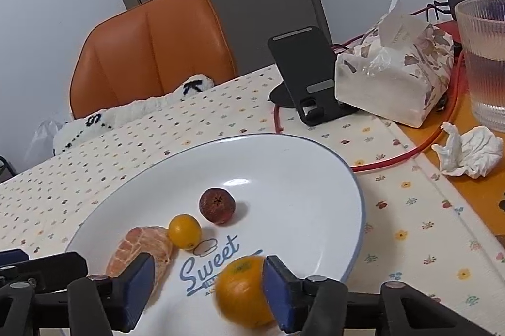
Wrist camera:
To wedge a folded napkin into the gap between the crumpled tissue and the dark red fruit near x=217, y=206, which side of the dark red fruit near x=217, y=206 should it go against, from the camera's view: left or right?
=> right
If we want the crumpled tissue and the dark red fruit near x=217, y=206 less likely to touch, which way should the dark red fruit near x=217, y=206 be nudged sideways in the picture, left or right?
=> left
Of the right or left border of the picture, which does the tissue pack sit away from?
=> left
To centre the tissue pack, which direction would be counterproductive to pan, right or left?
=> left
